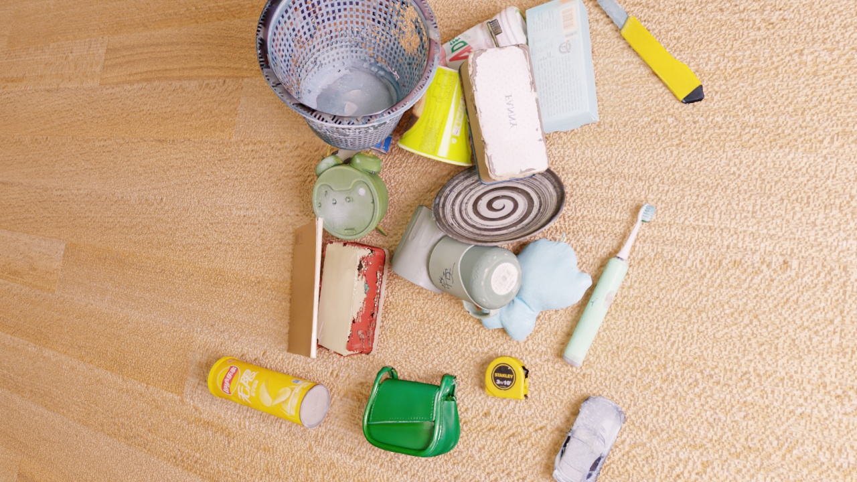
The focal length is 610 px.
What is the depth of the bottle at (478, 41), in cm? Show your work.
Edge pixels: (441, 55), (525, 22)
Actual span ~ 13.5 cm
Span in pixels = sqrt((525 - 441)**2 + (55 - 22)**2) = 90 px
Distance from the camera = focal length * actual span / span in pixels = 610 * 13.5 / 90 = 91.5 cm
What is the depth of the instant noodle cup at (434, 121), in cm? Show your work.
Edge pixels: (440, 66), (440, 161)
Actual span ~ 13.5 cm
Span in pixels = 161 - 66 = 95 px
Distance from the camera = focal length * actual span / span in pixels = 610 * 13.5 / 95 = 86.7 cm
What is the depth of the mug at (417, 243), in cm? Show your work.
Edge pixels: (422, 205), (422, 287)
Actual span ~ 12.0 cm
Span in pixels = 287 - 205 = 82 px
Distance from the camera = focal length * actual span / span in pixels = 610 * 12.0 / 82 = 89.3 cm
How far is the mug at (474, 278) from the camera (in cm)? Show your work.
Edge pixels: (427, 263), (520, 284)
Actual span ~ 12.5 cm
Span in pixels = sqrt((520 - 427)**2 + (284 - 263)**2) = 95 px
Distance from the camera = focal length * actual span / span in pixels = 610 * 12.5 / 95 = 80.3 cm
